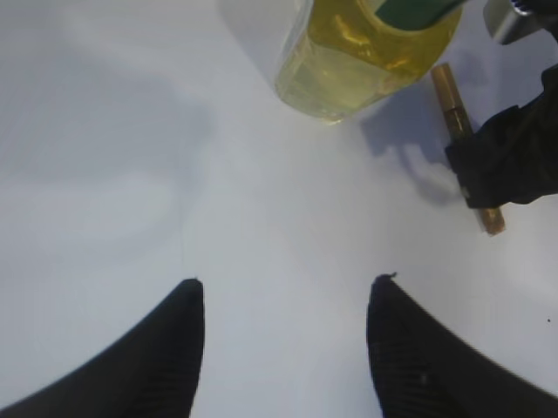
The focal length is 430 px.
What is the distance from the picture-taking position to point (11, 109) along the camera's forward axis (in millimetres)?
269

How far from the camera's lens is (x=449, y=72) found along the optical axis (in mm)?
309

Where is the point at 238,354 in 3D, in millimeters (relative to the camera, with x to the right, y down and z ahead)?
(-28, 109, 294)

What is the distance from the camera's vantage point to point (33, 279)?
10.75 inches

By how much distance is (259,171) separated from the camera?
294mm

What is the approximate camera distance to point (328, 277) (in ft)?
1.00

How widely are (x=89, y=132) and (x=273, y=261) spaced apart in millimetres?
147

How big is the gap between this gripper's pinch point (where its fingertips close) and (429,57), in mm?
120

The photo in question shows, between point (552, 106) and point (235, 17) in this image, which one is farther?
point (235, 17)

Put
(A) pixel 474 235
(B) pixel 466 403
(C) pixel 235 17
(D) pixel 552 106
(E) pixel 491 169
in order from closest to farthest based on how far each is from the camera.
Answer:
(B) pixel 466 403
(D) pixel 552 106
(E) pixel 491 169
(C) pixel 235 17
(A) pixel 474 235

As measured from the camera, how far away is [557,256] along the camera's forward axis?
33.3 cm

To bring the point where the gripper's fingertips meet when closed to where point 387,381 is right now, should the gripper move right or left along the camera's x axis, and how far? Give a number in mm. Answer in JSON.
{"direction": "right", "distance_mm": 24}

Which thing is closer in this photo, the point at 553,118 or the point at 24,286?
the point at 553,118

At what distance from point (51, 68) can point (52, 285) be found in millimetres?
137

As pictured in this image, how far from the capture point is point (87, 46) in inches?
10.83

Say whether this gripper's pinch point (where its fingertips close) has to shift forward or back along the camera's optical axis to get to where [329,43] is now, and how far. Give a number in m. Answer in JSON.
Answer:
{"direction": "forward", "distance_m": 0.051}

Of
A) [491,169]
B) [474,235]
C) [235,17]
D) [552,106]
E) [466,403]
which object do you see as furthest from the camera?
[474,235]

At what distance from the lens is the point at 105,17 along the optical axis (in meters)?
0.28

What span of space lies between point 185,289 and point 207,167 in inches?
7.31

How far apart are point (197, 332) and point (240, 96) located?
209mm

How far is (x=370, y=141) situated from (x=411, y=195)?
49mm

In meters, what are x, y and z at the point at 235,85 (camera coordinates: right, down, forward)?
(-0.029, -0.074, 0.290)

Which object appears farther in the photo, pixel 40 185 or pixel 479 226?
pixel 479 226

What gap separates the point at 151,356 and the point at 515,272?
0.32 m

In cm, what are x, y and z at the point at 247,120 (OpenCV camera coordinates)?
(-2.2, -5.1, 29.2)

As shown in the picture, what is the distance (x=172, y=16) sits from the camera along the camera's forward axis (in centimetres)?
28.3

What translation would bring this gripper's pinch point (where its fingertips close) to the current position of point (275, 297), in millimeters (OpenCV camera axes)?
(-5, 39, 177)
